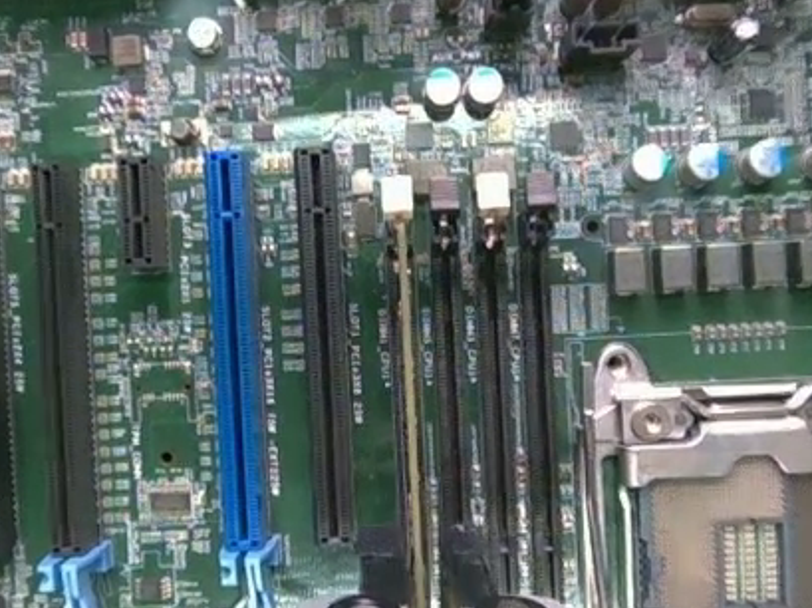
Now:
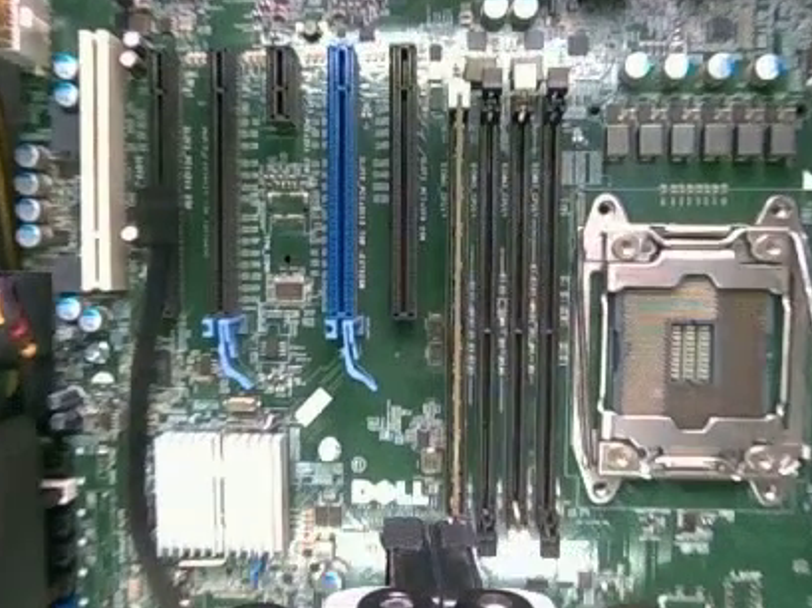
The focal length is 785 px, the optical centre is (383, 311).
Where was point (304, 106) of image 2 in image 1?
[178, 238]
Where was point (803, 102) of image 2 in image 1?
out of view
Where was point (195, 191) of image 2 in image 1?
[28, 367]
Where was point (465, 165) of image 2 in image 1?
[414, 313]
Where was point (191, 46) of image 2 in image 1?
[14, 160]
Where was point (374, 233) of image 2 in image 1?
[287, 415]
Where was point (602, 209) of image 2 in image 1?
[612, 365]
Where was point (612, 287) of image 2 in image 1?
[635, 480]
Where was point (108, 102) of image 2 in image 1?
out of view
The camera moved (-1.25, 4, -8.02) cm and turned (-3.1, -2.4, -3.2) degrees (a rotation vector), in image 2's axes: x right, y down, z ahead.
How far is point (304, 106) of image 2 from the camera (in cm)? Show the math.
In image 1: (178, 238)
Lens distortion: small
Corrected for the turn = (178, 238) rotated by (3.1, 2.4, 3.2) degrees = (217, 185)
Shift in x = 217 − 304 = -87 px
Pixels from centre = 217 − 383 = -166 px
Depth = (focal length × move right − pixels from centre × move ahead) / shift = (785 × (-1.25) − (-166) × (-8.02)) / (-87) = (-981.25 − 1331.32) / (-87) = -2312.57 / (-87) = 26.6 cm
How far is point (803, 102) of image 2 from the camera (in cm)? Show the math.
In image 1: out of view, so can't triangulate
Estimated depth ≈ 25.5 cm
